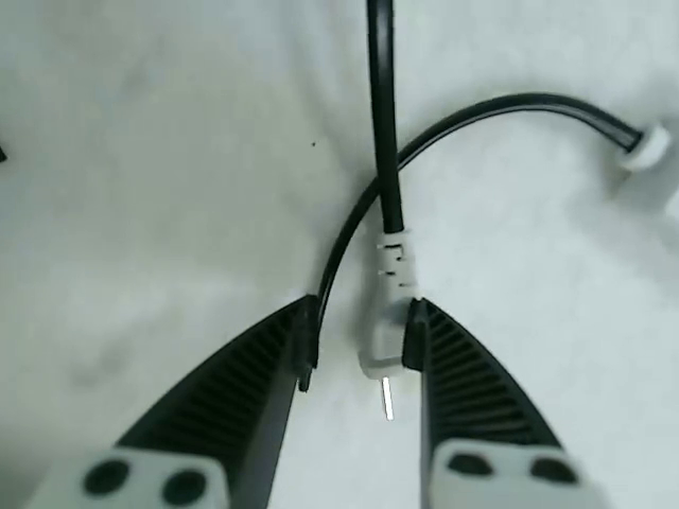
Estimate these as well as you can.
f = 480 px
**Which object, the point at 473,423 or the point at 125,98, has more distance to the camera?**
point at 125,98

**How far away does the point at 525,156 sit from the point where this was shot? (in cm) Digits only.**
12.1

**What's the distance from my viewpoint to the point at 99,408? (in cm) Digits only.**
14.0

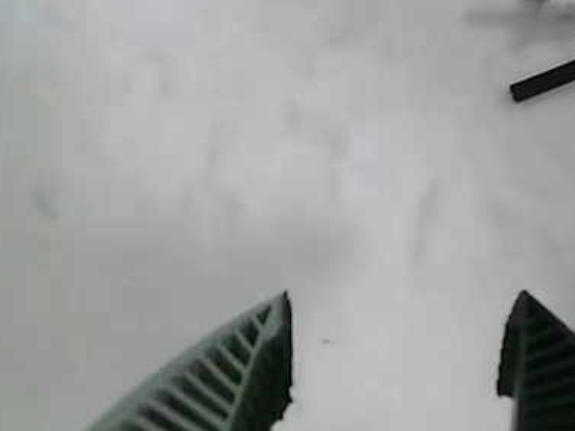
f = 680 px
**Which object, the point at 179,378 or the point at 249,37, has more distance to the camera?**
point at 249,37

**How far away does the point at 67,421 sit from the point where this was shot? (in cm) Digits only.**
20.3

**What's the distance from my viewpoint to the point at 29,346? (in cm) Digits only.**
20.7

